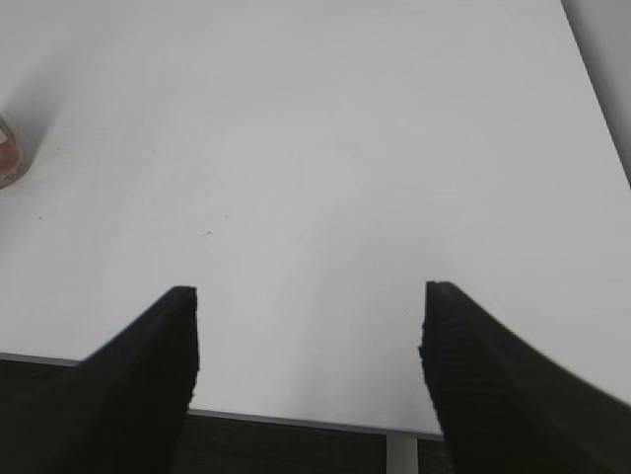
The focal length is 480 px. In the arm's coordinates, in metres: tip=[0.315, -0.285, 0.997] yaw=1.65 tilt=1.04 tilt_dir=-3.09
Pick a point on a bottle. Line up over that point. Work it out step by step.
Bottle: pixel (14, 165)
Spot straight below the gripper: (291, 466)
Gap right in the image: about -0.228 m
Gap up in the image: about 0.223 m
Image right, in the arm's axes = (cos(yaw), sin(yaw)) = (cos(1.65), sin(1.65)) = (-0.079, 0.997)
Image up, in the arm's axes = (-sin(yaw), cos(yaw)) = (-0.997, -0.079)
Move = gap right * image right + gap up * image up = -0.228 * (-0.079, 0.997) + 0.223 * (-0.997, -0.079) = (-0.204, -0.245) m
New position = tip + move = (0.315, -0.285) + (-0.204, -0.245) = (0.111, -0.530) m
Distance to move = sqrt((-0.204)^2 + (-0.245)^2) = 0.319 m
Lined up to begin with (within 0.02 m)? 0.319 >= 0.02, so no
